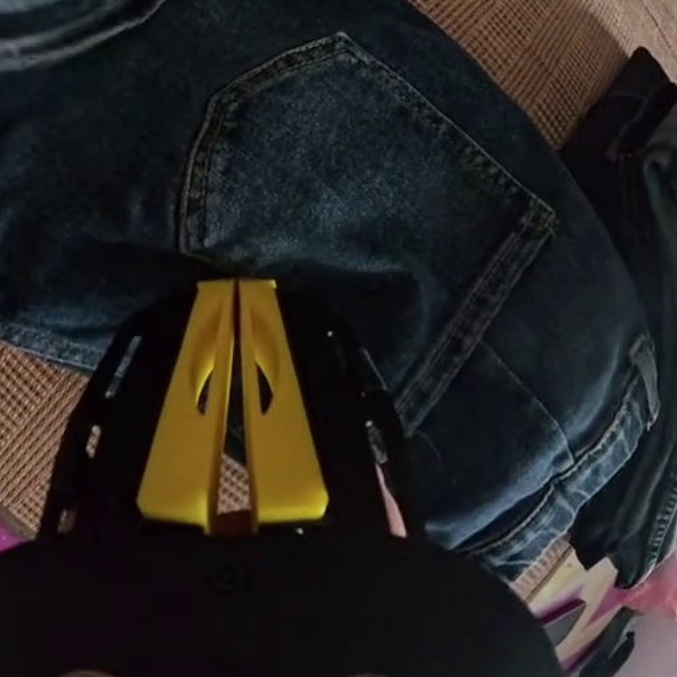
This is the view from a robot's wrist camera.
Along the camera's viewing axis, the spot at 522,359 is 226 mm out.
distance from the spot at 381,292 to the spot at 121,59 is roughly 200 mm
The spot at 121,59 appears at a camera distance of 149 mm.
Seen from the camera, the spot at 459,270 lies at a depth of 224 mm.
